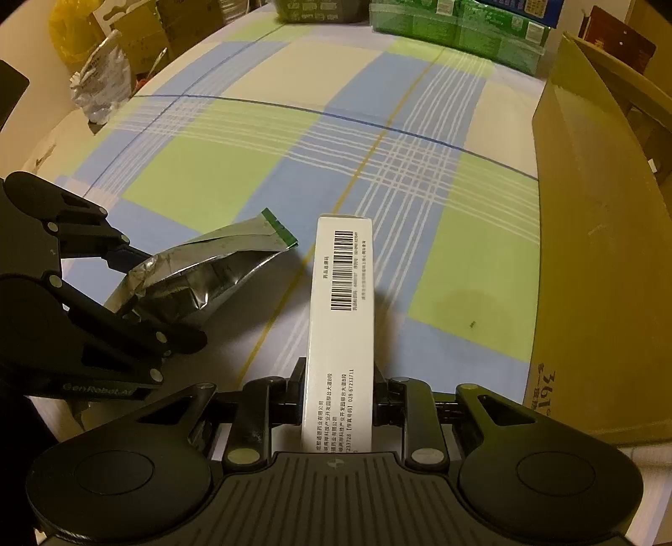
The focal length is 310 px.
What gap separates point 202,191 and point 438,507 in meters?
0.274

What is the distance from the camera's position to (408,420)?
2.76 inches

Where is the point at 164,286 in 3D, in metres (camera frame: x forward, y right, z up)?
(0.143, -0.085, 0.002)

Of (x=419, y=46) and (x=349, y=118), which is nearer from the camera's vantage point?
(x=349, y=118)

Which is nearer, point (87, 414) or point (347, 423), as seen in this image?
point (347, 423)

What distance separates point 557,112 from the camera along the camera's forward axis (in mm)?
184

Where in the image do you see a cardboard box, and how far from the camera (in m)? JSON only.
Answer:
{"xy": [596, 261], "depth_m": 0.116}

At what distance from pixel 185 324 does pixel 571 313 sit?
0.213m

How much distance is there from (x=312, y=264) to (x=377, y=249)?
0.150 ft

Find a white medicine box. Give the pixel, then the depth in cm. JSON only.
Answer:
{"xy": [340, 318], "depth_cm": 10.3}

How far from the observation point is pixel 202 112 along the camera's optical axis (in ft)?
0.983

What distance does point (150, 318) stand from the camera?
0.143 m

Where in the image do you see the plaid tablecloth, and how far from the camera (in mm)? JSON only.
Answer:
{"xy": [235, 177], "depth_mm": 251}

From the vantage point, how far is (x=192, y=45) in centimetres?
77.0

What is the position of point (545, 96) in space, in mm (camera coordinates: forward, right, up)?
(218, 214, 196)

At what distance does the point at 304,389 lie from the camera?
92 mm

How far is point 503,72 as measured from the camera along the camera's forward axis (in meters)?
0.309

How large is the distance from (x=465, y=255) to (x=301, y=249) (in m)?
0.115

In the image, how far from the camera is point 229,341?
191mm
